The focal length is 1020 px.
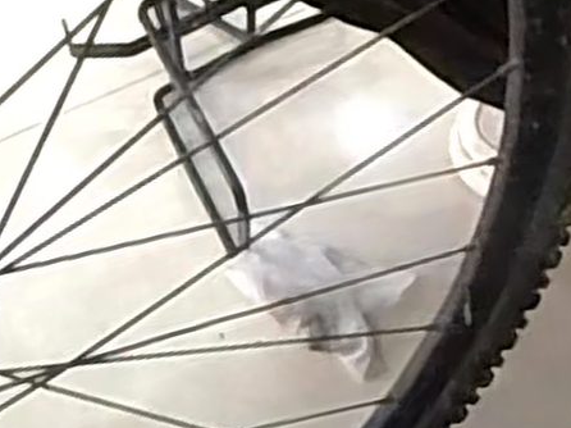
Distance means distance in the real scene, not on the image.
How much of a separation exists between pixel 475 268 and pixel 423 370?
71 mm

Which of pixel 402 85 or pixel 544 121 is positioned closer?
pixel 544 121

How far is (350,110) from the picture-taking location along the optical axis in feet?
2.626

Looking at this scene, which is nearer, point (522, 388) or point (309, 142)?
point (522, 388)

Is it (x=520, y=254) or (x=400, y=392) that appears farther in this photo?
(x=400, y=392)

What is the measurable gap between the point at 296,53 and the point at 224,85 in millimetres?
65

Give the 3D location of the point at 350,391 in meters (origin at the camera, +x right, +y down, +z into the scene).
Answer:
(0.043, 0.118, 0.681)

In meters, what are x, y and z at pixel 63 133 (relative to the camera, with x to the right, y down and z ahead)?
(-0.173, -0.062, 0.789)

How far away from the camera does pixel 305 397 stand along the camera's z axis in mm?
674

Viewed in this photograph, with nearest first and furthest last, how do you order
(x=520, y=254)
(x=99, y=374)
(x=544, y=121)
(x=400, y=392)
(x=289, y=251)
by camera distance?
(x=544, y=121), (x=520, y=254), (x=400, y=392), (x=99, y=374), (x=289, y=251)

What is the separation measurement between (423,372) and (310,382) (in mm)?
163

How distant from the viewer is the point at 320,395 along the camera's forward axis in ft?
2.219

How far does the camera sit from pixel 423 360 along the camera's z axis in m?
0.526

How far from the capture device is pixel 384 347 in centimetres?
72.5

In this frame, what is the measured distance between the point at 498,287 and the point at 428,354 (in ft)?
0.167

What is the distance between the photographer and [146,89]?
807 millimetres

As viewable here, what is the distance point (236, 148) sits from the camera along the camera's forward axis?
792 mm

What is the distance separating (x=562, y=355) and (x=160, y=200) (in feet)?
1.049

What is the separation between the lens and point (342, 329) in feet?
2.290

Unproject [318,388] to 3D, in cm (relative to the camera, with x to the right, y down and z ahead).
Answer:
(2.2, 11.6, 67.9)

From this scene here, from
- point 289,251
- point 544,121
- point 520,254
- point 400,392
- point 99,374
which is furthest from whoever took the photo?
point 289,251

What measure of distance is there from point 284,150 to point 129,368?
219 mm

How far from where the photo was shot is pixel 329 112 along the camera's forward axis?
0.801 m
